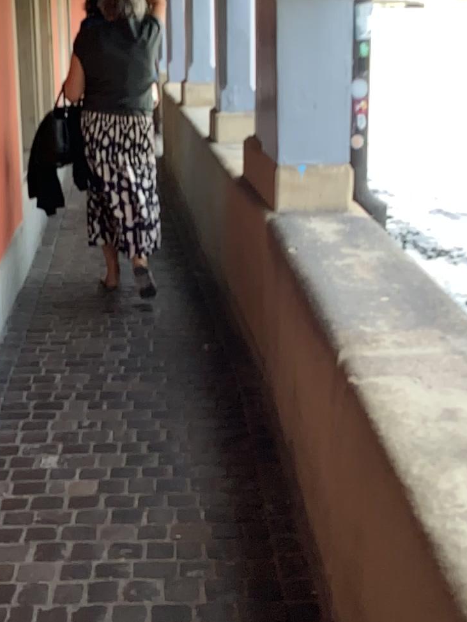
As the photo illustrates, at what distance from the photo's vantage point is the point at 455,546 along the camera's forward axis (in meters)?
1.57

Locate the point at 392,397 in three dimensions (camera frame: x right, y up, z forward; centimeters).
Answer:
(34, -18, 213)

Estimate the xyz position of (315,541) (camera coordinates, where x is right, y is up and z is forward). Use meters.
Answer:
(0.20, -0.56, 2.49)

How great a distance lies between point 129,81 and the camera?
4.88 meters

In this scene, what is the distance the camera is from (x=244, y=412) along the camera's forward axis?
3.70 meters

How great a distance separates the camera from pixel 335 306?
2.72 metres

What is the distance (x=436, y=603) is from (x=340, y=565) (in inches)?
27.5

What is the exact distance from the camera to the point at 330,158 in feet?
12.7

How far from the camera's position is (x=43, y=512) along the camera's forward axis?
9.72 feet

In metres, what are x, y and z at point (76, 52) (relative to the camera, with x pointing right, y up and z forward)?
(-0.77, 1.26, 4.79)

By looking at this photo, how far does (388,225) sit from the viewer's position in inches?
142

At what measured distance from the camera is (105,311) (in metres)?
4.83

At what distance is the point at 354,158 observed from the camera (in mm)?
4060
